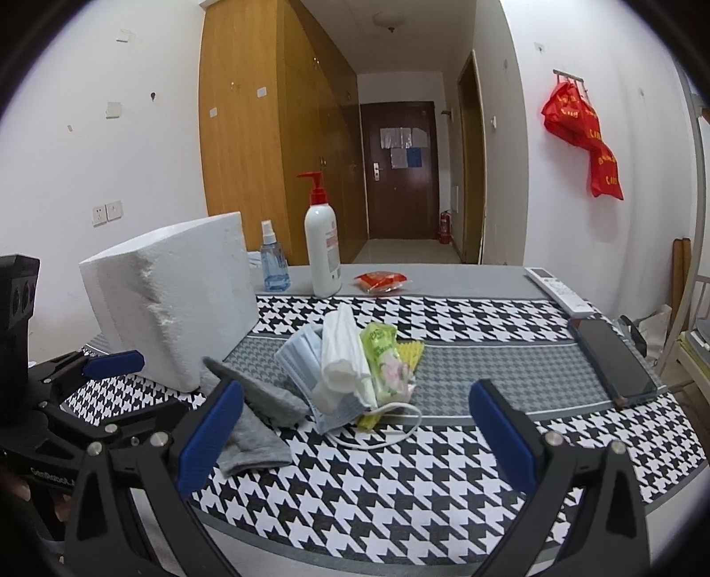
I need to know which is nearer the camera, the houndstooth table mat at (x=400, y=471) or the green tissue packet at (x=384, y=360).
The houndstooth table mat.

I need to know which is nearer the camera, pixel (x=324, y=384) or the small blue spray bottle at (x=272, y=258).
Pixel (x=324, y=384).

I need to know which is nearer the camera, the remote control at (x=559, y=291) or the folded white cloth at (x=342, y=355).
The folded white cloth.

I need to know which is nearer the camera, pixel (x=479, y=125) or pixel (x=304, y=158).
Pixel (x=304, y=158).

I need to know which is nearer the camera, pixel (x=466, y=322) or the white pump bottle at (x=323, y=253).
Pixel (x=466, y=322).

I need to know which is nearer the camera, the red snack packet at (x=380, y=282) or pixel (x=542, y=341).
Pixel (x=542, y=341).

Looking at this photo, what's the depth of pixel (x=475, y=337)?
Approx. 30.8cm.

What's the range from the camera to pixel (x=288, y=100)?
Approx. 127.1cm.

